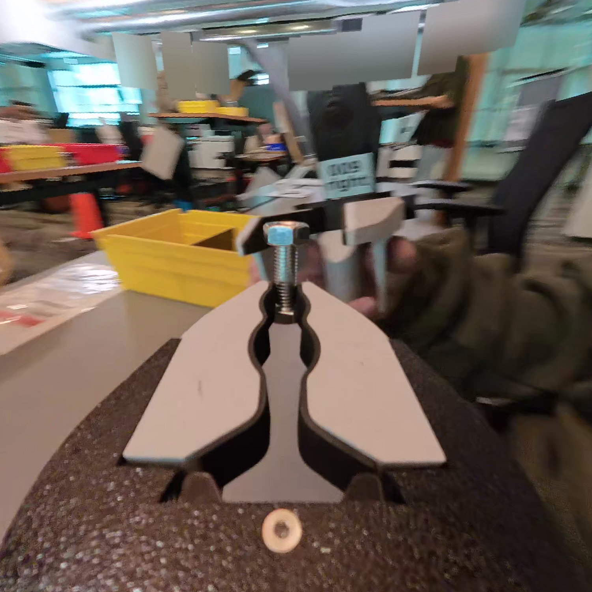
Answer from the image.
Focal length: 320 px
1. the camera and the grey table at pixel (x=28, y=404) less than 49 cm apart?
Yes
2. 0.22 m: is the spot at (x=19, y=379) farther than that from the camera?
Yes
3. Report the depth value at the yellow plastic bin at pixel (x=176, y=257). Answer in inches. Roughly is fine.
18 in
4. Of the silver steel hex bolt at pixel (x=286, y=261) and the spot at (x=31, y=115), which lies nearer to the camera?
The silver steel hex bolt at pixel (x=286, y=261)
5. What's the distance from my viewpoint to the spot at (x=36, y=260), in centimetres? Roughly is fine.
262 cm
